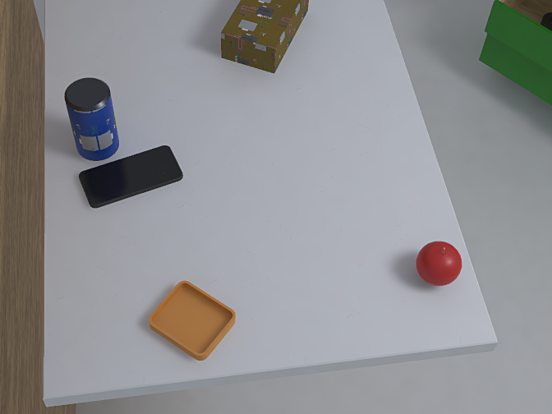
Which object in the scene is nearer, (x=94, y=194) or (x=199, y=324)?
(x=199, y=324)

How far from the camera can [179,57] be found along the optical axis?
143.6cm

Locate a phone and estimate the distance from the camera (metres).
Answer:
[130, 176], 1.278 metres

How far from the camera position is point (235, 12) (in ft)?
4.66

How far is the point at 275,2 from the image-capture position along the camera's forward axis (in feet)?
4.72

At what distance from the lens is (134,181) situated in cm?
127.2

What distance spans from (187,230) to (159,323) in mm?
156

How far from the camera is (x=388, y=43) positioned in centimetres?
147.5

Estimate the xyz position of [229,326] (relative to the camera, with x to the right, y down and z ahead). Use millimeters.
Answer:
(-62, 160, 1136)

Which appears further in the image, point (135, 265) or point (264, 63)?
point (264, 63)

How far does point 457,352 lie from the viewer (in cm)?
115.9

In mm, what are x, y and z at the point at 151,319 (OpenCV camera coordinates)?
(-167, 152, 1137)

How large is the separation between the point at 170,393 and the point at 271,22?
0.95 metres

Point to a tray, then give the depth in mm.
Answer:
(192, 320), 1147 mm

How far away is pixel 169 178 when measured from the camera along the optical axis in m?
1.28

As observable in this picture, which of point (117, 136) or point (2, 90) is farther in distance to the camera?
point (2, 90)

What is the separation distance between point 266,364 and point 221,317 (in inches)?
3.57

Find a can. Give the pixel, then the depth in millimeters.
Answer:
(92, 118), 1219 millimeters

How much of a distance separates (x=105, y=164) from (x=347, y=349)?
1.521 ft

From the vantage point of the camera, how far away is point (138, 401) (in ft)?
6.37
